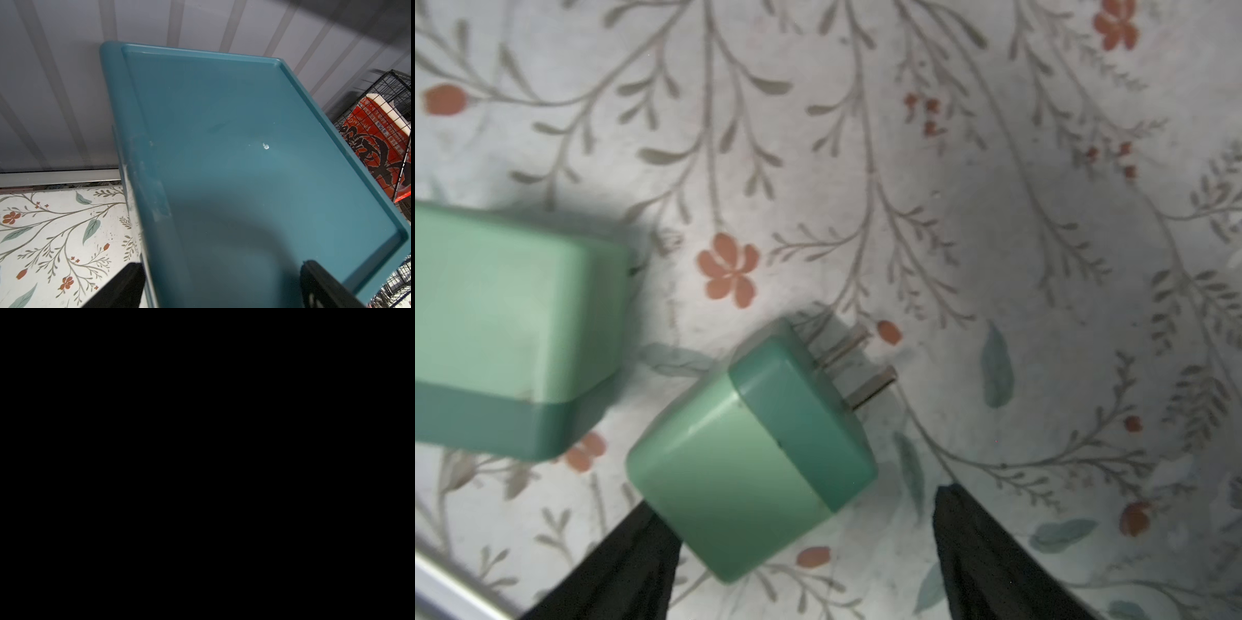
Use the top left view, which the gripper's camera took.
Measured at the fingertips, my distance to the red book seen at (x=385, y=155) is 13 in.
